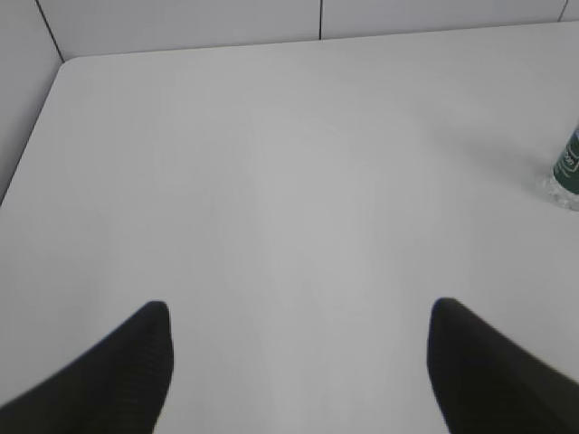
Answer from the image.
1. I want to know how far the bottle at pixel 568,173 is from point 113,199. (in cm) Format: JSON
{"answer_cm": 47.0}
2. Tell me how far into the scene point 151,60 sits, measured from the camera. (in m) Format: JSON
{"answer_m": 0.666}
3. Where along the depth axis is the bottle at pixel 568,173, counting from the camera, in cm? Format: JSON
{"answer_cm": 44.7}
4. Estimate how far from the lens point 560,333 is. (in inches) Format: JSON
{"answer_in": 14.9}
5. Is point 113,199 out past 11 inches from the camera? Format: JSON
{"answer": true}
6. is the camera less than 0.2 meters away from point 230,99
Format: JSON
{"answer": false}
